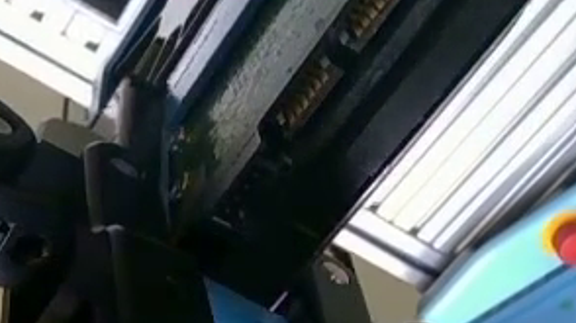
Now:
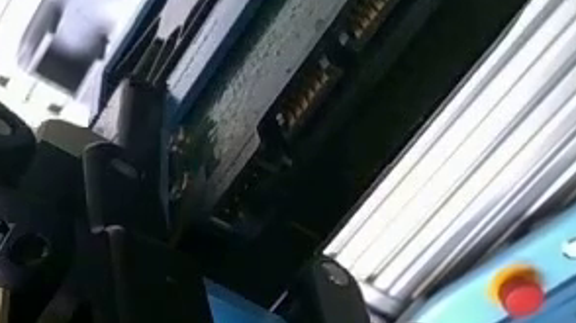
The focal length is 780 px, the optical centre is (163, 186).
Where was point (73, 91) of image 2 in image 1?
[115, 18]
